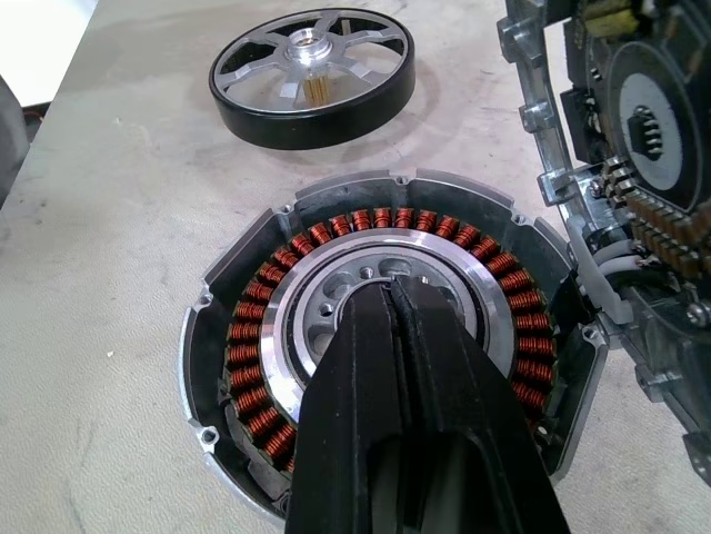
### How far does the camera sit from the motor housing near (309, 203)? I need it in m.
Around 0.128 m

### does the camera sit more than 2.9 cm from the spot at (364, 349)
Yep

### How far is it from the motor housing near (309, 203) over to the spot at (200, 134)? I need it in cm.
Around 11.0 cm

